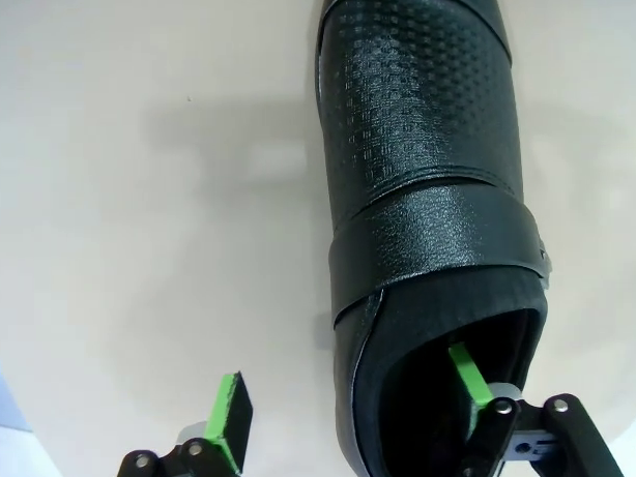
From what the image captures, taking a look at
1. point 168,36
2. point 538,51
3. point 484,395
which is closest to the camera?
point 484,395

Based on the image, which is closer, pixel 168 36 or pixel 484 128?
pixel 484 128

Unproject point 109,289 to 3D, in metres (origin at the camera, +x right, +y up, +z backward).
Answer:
(-0.109, -0.026, -0.175)

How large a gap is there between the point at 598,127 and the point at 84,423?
0.390 meters

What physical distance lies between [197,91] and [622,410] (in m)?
0.490

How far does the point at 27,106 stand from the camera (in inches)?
5.52

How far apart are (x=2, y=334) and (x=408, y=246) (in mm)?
245

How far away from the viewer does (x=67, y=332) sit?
179 millimetres

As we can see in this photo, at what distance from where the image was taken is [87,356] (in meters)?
0.185

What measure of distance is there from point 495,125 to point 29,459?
15.43 inches

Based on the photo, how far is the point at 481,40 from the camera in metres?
0.119

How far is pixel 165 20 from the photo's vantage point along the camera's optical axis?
0.461ft

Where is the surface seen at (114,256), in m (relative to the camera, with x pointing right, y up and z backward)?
(-0.102, -0.008, -0.170)

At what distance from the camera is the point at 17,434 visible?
0.199 meters

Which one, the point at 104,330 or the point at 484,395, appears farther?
the point at 104,330

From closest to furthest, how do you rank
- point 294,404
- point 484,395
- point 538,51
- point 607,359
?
1. point 484,395
2. point 538,51
3. point 294,404
4. point 607,359

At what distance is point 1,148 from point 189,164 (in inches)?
4.35

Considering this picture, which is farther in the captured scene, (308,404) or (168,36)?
(308,404)

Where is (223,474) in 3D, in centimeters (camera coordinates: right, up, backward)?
(-2.4, -6.0, -8.0)

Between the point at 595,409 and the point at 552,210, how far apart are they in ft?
0.793

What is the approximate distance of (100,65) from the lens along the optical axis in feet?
0.465

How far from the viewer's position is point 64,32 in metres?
0.132

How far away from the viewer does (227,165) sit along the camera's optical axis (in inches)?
6.50
